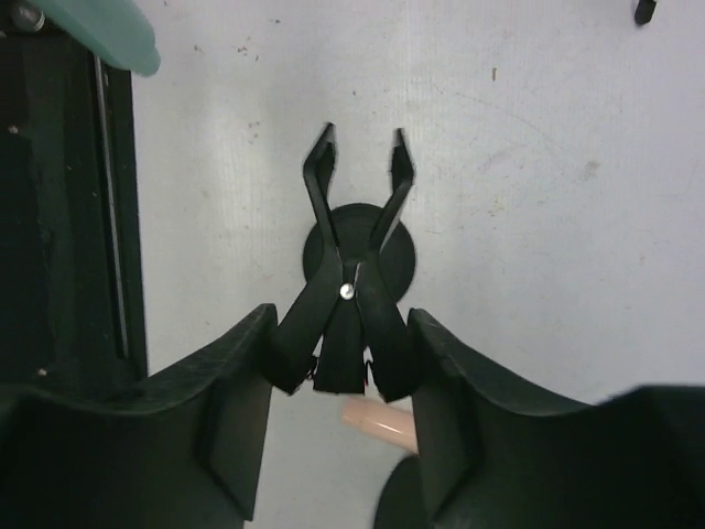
fingertips to the black round disc located at 354,219 under 18 centimetres?
nope

